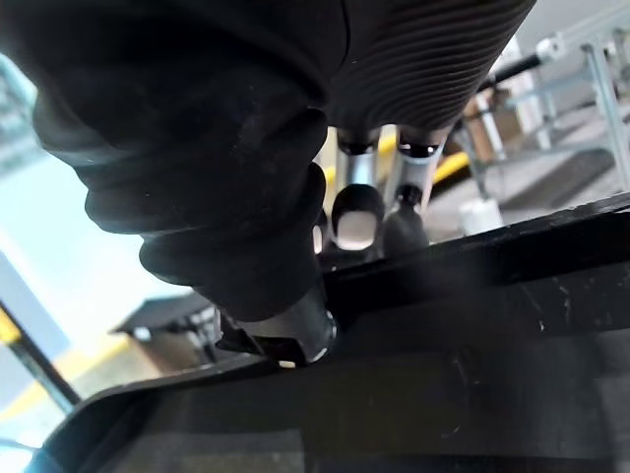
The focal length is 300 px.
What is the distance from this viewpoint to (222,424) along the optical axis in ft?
0.43

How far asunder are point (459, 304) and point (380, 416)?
51 millimetres

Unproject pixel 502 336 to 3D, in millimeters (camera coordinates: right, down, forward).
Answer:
(69, 31, 105)

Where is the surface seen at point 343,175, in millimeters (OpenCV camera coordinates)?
(15, -31, 125)

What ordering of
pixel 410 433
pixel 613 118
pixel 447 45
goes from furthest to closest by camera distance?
pixel 613 118
pixel 410 433
pixel 447 45

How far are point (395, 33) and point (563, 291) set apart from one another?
10.0 cm

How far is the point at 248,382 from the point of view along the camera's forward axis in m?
0.13

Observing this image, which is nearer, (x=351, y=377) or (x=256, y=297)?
(x=256, y=297)

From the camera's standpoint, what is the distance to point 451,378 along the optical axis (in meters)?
0.11

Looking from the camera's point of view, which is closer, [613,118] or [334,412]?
[334,412]

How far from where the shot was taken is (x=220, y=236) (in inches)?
2.56

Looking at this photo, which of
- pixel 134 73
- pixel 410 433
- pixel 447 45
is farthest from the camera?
pixel 410 433

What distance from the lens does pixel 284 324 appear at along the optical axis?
91mm

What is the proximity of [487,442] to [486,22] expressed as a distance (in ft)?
0.37

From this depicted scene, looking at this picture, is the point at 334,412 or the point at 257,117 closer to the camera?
the point at 257,117

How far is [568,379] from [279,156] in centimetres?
11.1

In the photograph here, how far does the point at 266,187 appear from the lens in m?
0.06

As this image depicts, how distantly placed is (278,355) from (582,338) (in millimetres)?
100

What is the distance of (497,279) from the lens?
108 mm

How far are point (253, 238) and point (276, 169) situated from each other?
1.6 centimetres

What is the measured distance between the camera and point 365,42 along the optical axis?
6.3cm

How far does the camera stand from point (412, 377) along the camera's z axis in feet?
0.36

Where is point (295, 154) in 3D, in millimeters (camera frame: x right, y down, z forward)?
(-3, -20, 64)
